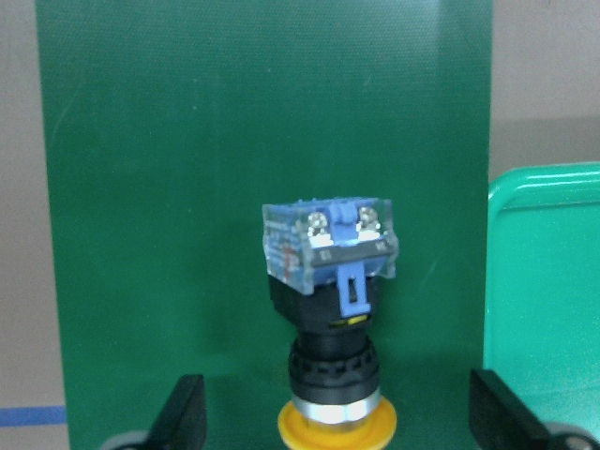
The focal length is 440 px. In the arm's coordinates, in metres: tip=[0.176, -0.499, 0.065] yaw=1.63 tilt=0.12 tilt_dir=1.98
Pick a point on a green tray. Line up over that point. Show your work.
Green tray: at (542, 295)
Going straight down, the gripper lands at: (334, 381)
Gap right in the image ~ 0.128 m
Gap up in the image ~ 0.010 m
Image right, in the arm's axes = (cos(yaw), sin(yaw)) = (cos(1.63), sin(1.63)) = (-0.059, 0.998)
Image up, in the arm's axes = (-sin(yaw), cos(yaw)) = (-0.998, -0.059)
Move = gap right * image right + gap up * image up = 0.128 * (-0.059, 0.998) + 0.010 * (-0.998, -0.059) = (-0.018, 0.127) m
Goal = tip + move = (0.176, -0.499) + (-0.018, 0.127) = (0.158, -0.372) m
Length of the move = sqrt((-0.018)**2 + 0.127**2) = 0.128 m
Lined up before moving (within 0.02 m)? 0.128 >= 0.02, so no
